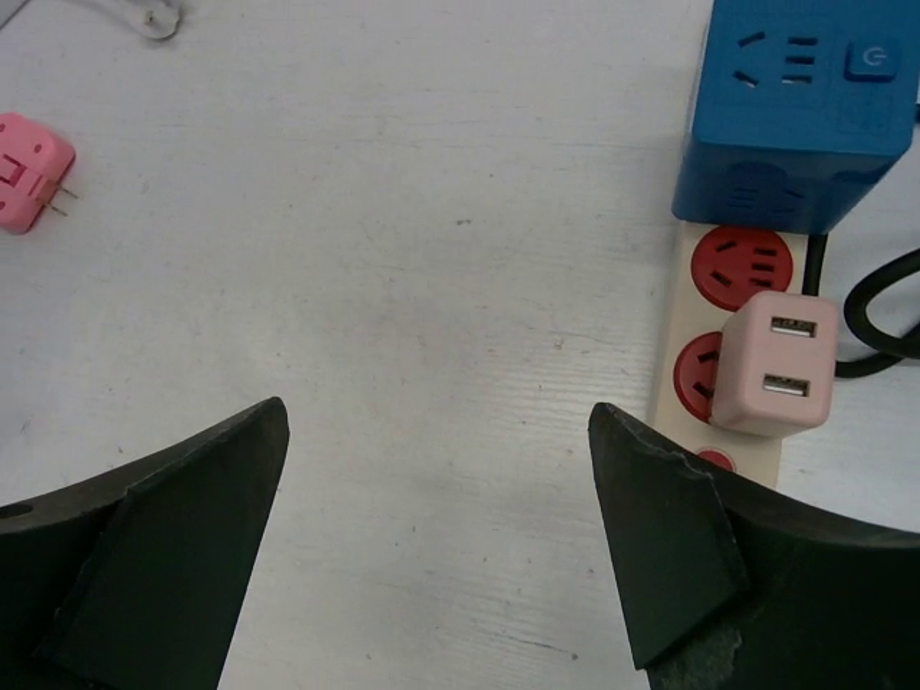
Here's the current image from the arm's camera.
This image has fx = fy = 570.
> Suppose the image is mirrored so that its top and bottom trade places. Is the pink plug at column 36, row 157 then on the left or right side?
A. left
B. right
A
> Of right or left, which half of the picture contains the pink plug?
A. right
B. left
B
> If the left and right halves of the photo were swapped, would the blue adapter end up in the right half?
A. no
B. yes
A
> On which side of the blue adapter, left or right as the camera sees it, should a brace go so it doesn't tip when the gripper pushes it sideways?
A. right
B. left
A
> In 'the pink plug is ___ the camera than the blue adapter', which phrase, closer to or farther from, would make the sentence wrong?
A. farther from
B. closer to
B
